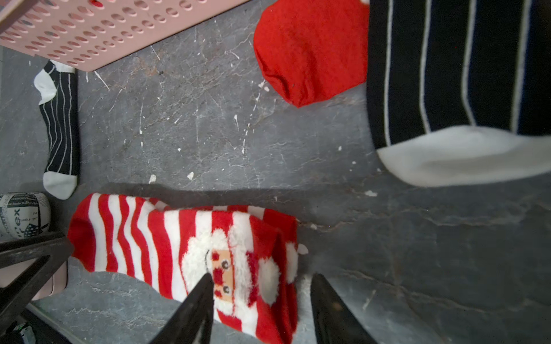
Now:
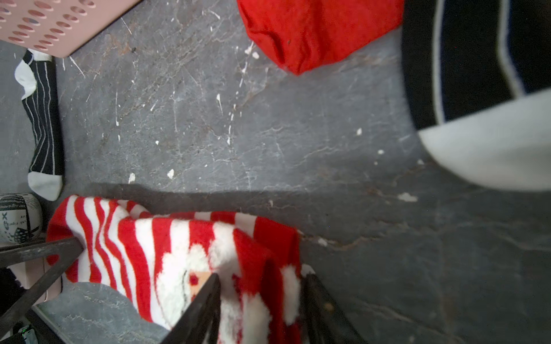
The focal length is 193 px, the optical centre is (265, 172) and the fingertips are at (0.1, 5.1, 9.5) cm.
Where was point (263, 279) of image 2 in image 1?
[273, 249]
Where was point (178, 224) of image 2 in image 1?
[202, 214]
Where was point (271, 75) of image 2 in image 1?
[278, 104]
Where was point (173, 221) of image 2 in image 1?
[197, 212]
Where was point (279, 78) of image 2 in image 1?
[284, 107]
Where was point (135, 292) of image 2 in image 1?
[156, 274]
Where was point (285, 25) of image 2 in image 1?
[291, 73]
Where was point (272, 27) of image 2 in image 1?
[281, 73]
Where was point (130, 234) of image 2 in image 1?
[158, 223]
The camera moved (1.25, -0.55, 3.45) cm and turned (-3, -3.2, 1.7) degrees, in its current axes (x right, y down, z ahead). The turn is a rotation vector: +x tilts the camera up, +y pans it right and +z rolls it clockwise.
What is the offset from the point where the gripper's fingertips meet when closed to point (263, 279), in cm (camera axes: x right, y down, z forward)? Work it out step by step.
Match in image 1: (273, 249)
Lens distortion: small
Corrected for the turn = (273, 249) rotated by (3, 3.2, -1.7) degrees = (286, 237)
Parallax in y = 237 - 279 = -42 px
Pixels from centre = 237 - 172 = 65 px
Depth = (focal length · move down - pixels from centre · move ahead) / parallax = (193 · (-0.55) - 65 · 3.45) / (-42) = (-106.15 - 224.25) / (-42) = -330.4 / (-42) = 7.9 cm
Right of the camera ≈ -0.1 cm
Down from the camera ≈ 4.1 cm
Offset = (right, down, depth) - fingertips = (-0.1, 4.1, 7.9) - (0.1, 5.1, 9.5) = (-0.2, -1.0, -1.6) cm
Between the fingers? maybe
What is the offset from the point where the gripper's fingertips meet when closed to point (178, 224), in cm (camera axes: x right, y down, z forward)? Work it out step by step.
Match in image 1: (202, 214)
Lens distortion: small
Corrected for the turn = (202, 214) rotated by (3, 3.2, -1.7) degrees = (215, 205)
Parallax in x = 215 - 178 = 37 px
Pixels from centre = 215 - 265 = -50 px
Depth = (focal length · move right - pixels from centre · move ahead) / parallax = (193 · 1.25 - (-50) · 3.45) / 37 = (241.25 - (-172.5)) / 37 = 413.75 / 37 = 11.2 cm
Right of the camera ≈ -5.0 cm
Down from the camera ≈ 2.8 cm
Offset = (right, down, depth) - fingertips = (-5.0, 2.8, 11.2) - (0.1, 5.1, 9.5) = (-5.1, -2.3, 1.7) cm
Between the fingers? no
